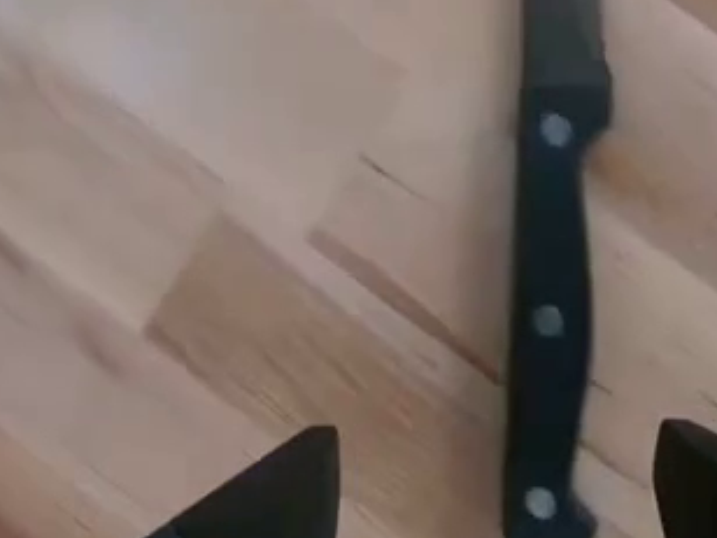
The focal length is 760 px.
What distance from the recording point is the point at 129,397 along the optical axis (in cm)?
19.9

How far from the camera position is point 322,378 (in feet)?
0.614

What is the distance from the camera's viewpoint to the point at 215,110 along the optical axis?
19.0 centimetres

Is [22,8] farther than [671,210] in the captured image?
Yes

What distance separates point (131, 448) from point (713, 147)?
0.161 metres

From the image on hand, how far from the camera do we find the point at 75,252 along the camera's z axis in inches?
7.91

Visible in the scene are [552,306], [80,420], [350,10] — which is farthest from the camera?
[80,420]

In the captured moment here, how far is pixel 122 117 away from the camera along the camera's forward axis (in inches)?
7.72

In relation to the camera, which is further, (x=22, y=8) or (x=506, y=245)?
(x=22, y=8)

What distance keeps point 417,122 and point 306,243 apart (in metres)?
0.039

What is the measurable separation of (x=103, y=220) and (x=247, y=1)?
0.214ft

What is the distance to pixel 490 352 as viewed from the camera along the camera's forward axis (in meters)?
0.177

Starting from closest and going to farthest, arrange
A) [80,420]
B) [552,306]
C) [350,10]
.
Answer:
1. [552,306]
2. [350,10]
3. [80,420]

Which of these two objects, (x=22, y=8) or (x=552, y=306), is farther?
(x=22, y=8)

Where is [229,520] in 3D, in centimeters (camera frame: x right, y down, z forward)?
(-1.3, 2.5, 7.4)

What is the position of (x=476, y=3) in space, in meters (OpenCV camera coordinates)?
(0.027, -0.060, 0.174)

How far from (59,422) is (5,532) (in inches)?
1.42

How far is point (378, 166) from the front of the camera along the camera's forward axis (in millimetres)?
181

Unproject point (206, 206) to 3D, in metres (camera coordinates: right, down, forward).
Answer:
(-0.037, -0.015, 0.192)

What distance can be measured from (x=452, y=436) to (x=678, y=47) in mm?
103

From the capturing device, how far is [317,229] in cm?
18.6

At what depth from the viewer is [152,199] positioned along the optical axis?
0.641 ft

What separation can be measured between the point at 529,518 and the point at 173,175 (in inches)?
4.68
